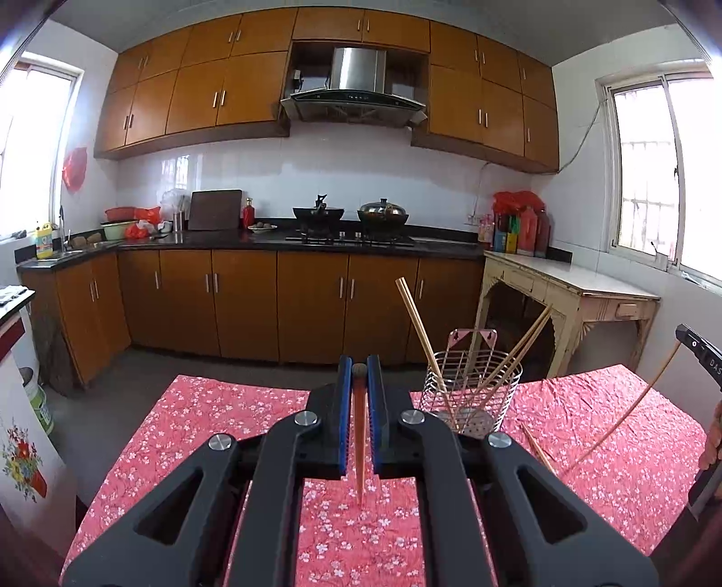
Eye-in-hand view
Estimate the camera's range to the spot at pixel [151, 174].

~1.62 m

Which lies at a shorter distance from the camera: the spot at pixel [460, 184] or the spot at pixel [185, 262]?

the spot at pixel [185, 262]

Is the spot at pixel [143, 426] more in the foreground than the spot at pixel [128, 376]?

yes

For the log: distance between the spot at pixel [185, 262] and the spot at pixel [277, 333]?

~0.67 m

How far is the spot at pixel [462, 308] from where the picture was taken?

~1.58 m

